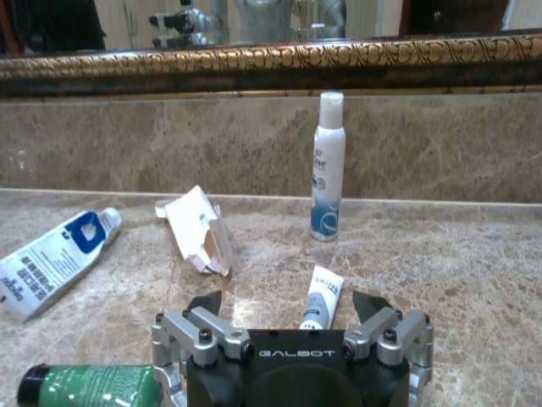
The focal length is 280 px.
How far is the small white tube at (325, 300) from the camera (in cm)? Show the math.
True size ≈ 3.0 cm
Edges: (307, 296), (337, 304)
Size in the image = √((337 − 307)² + (304 − 296)²) = 31 px
Distance = focal length × true size / size in the image = 280 × 3.0 / 31 = 27.1 cm
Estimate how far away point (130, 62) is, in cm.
42.6
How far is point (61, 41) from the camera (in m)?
1.303
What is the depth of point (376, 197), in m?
0.432
